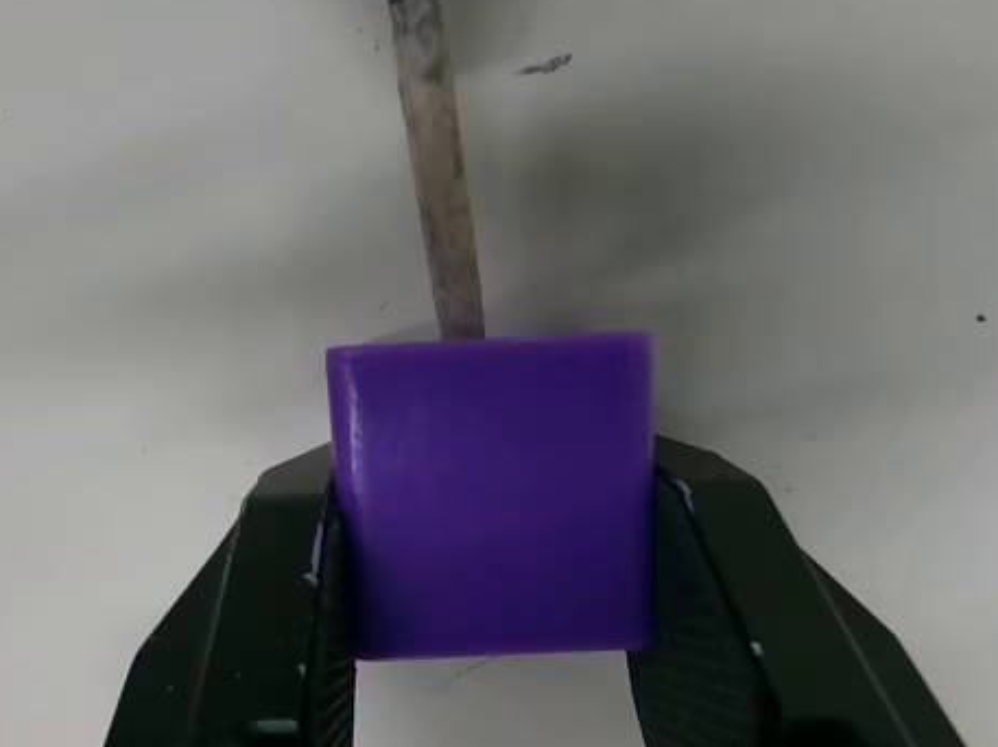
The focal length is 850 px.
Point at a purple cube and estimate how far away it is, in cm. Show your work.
Location: (490, 492)
Edge pixels: (488, 340), (501, 655)
Apparent size = sqrt((501 - 488)^2 + (655 - 340)^2) = 315 px
Physical size ≈ 2.9 cm
Depth = focal length * physical size / apparent size = 850 * 2.9 / 315 = 7.8 cm
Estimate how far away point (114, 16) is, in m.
0.099
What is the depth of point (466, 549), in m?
0.076
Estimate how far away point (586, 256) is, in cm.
9.7
